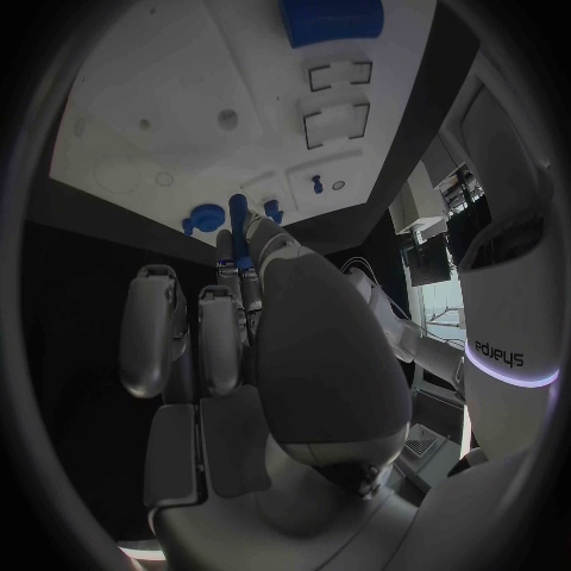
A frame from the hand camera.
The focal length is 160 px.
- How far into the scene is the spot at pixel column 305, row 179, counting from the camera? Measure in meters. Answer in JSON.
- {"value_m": 0.221}
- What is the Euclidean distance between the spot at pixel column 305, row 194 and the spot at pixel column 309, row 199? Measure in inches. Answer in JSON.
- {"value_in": 0.8}
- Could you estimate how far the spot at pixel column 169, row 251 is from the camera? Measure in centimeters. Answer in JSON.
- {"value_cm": 33.5}
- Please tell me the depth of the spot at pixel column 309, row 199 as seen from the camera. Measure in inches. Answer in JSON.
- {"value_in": 10.9}
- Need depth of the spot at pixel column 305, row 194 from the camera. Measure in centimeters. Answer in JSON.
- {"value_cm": 26.1}
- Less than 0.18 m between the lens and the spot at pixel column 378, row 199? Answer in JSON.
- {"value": false}
